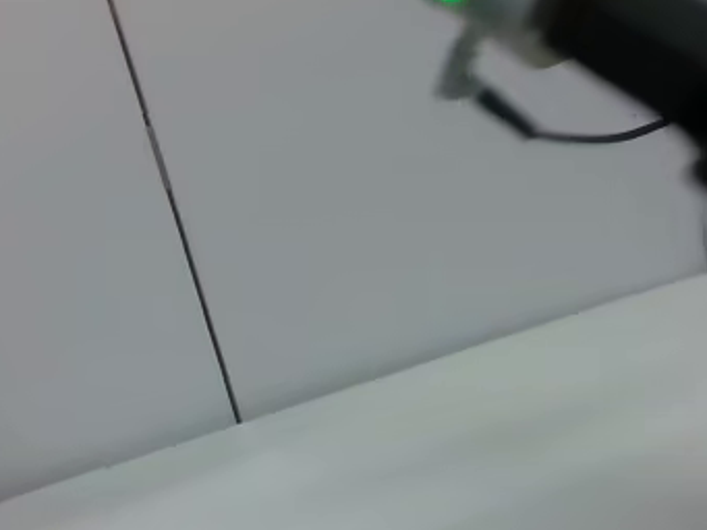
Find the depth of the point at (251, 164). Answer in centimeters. The depth is 92.5 cm.
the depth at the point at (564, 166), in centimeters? The camera is 98.5 cm from the point at (564, 166).
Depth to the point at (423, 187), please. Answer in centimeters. It's 95.9 cm away.
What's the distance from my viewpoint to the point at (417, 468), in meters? It's roughly 0.752 m from the lens.
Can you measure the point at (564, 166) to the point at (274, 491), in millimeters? Somewhere around 373 mm.
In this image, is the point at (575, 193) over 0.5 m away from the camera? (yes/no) Yes
